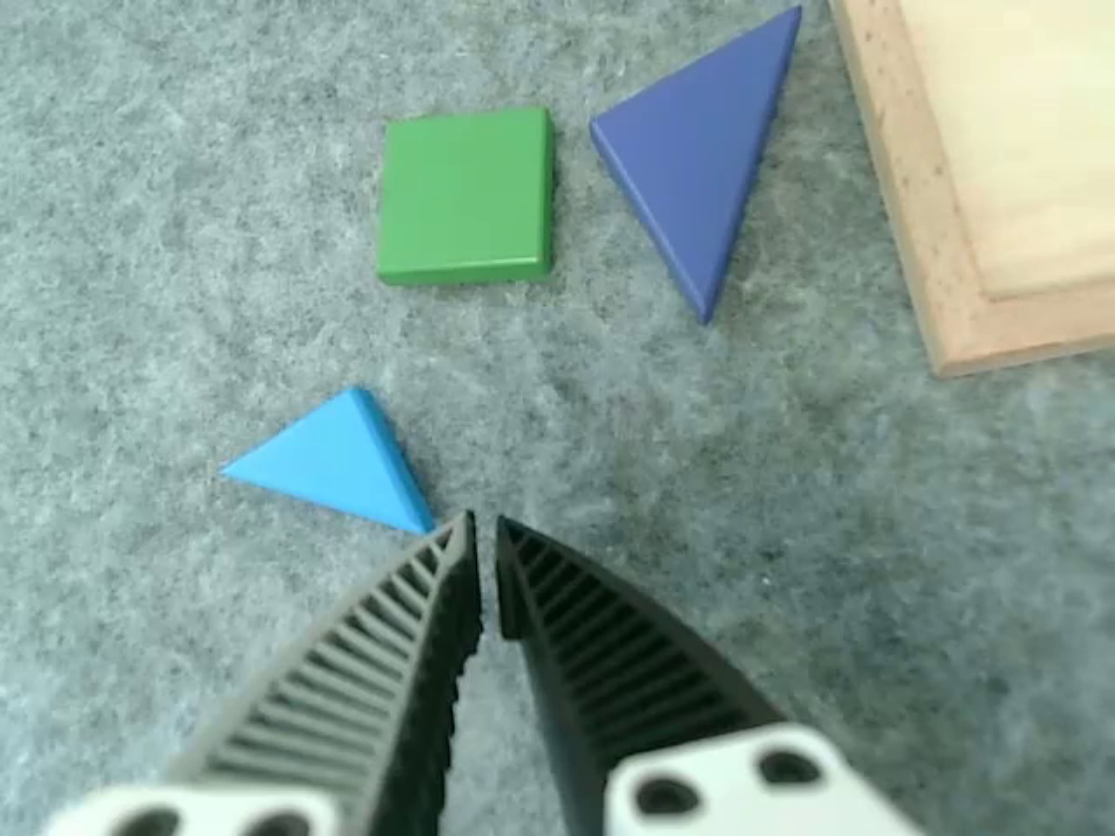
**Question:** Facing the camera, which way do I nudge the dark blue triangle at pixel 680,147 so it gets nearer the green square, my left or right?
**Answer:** right

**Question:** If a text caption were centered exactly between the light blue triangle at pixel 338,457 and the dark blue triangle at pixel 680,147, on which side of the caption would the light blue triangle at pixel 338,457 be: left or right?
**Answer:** left

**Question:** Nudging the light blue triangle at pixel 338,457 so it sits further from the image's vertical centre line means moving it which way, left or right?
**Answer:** left

